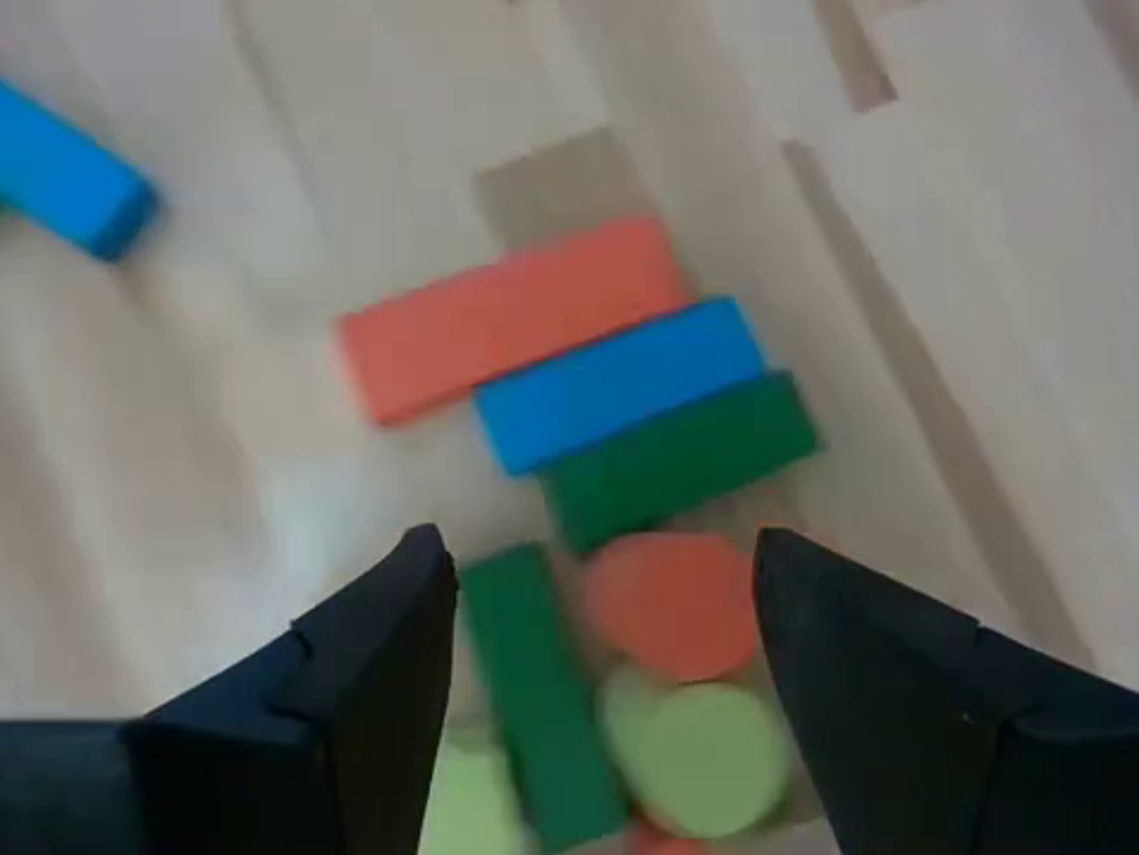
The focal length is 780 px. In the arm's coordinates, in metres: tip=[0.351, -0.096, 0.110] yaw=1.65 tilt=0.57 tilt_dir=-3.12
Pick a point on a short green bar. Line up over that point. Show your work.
Short green bar: pixel (538, 691)
Going straight down, the gripper lands at: (562, 588)
Offset right in the image ≈ -0.006 m
Offset up in the image ≈ -0.026 m
Image right, in the arm's axes = (cos(yaw), sin(yaw)) = (cos(1.65), sin(1.65)) = (-0.079, 0.997)
Image up, in the arm's axes = (-sin(yaw), cos(yaw)) = (-0.997, -0.079)
Move = offset right × image right + offset up × image up = -0.006 × (-0.079, 0.997) + (-0.026) × (-0.997, -0.079) = (0.026, -0.004) m
Goal = tip + move = (0.351, -0.096) + (0.026, -0.004) = (0.377, -0.100) m
Length of the move = √(0.026² + (-0.004)²) = 0.026 m
Lined up already (within 0.02 m)? 0.026 ≥ 0.02, so no
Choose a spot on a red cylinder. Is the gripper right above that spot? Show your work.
Red cylinder: pixel (669, 603)
Going straight down, the gripper lands at: (562, 588)
Offset right in the image ≈ 0.019 m
Offset up in the image ≈ -0.004 m
Image right, in the arm's axes = (cos(yaw), sin(yaw)) = (cos(1.65), sin(1.65)) = (-0.079, 0.997)
Image up, in the arm's axes = (-sin(yaw), cos(yaw)) = (-0.997, -0.079)
Move = offset right × image right + offset up × image up = 0.019 × (-0.079, 0.997) + (-0.004) × (-0.997, -0.079) = (0.002, 0.019) m
Goal = tip + move = (0.351, -0.096) + (0.002, 0.019) = (0.353, -0.077) m
Length of the move = √(0.002² + 0.019²) = 0.019 m
Lined up (within 0.02 m)? 0.019 < 0.02, so yes
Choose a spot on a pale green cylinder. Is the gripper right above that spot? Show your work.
Pale green cylinder: pixel (703, 760)
Going straight down, the gripper lands at: (562, 588)
Offset right in the image ≈ 0.024 m
Offset up in the image ≈ -0.035 m
Image right, in the arm's axes = (cos(yaw), sin(yaw)) = (cos(1.65), sin(1.65)) = (-0.079, 0.997)
Image up, in the arm's axes = (-sin(yaw), cos(yaw)) = (-0.997, -0.079)
Move = offset right × image right + offset up × image up = 0.024 × (-0.079, 0.997) + (-0.035) × (-0.997, -0.079) = (0.033, 0.027) m
Goal = tip + move = (0.351, -0.096) + (0.033, 0.027) = (0.384, -0.069) m
Length of the move = √(0.033² + 0.027²) = 0.043 m
Lined up (within 0.02 m)? 0.043 ≥ 0.02, so no
